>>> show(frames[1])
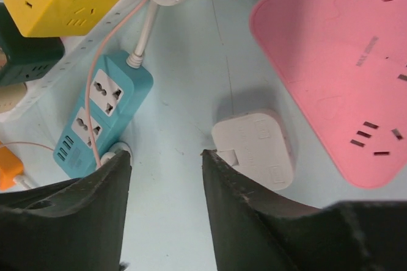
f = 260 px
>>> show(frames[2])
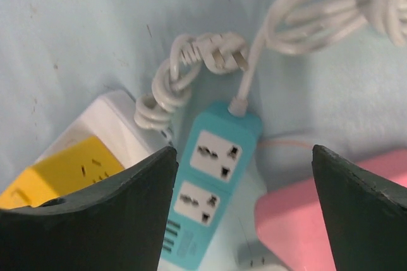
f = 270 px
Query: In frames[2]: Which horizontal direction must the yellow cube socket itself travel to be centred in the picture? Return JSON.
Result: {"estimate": "right"}
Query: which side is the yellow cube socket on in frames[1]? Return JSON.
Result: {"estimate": "left"}
